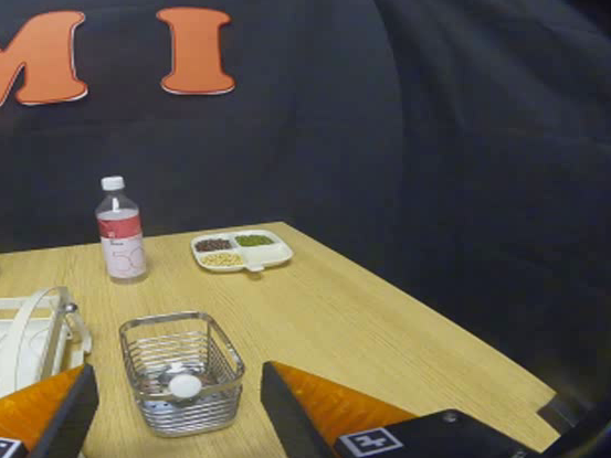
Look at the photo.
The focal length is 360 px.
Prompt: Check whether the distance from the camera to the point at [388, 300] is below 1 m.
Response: Yes.

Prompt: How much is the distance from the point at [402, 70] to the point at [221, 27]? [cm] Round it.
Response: 46 cm.

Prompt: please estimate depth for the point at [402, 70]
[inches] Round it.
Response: 33 in.

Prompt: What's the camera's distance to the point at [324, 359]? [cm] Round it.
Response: 35 cm.

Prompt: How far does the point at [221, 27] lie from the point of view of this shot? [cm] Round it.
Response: 64 cm.

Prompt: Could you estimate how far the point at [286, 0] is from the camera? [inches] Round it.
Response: 27 in.

